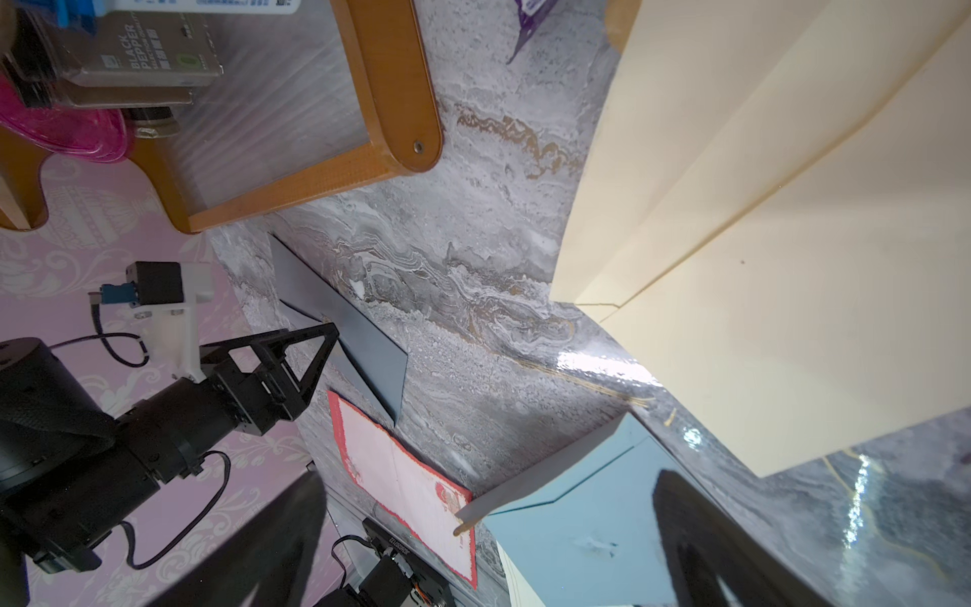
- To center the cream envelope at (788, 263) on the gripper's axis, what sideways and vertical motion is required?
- right by 10.6 cm, up by 4.4 cm
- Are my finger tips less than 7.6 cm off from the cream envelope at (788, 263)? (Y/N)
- N
